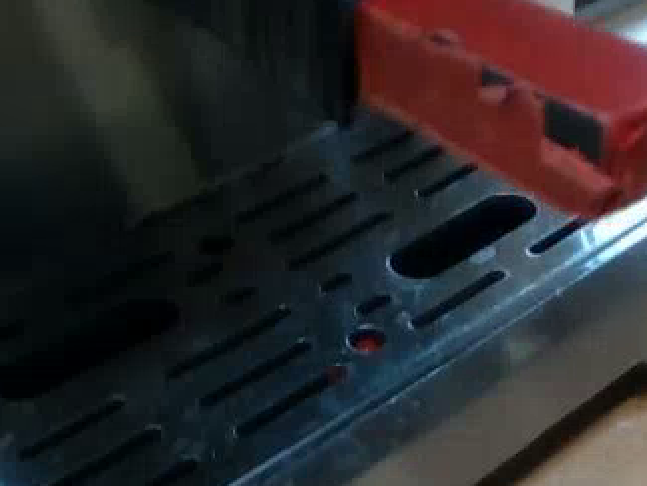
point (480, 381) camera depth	31.9 centimeters
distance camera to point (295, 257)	36.2 centimeters
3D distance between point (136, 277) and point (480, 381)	10.7 centimeters
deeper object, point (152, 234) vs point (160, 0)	point (152, 234)
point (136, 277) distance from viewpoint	35.8 centimeters
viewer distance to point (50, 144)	35.1 centimeters
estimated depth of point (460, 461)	32.0 centimeters
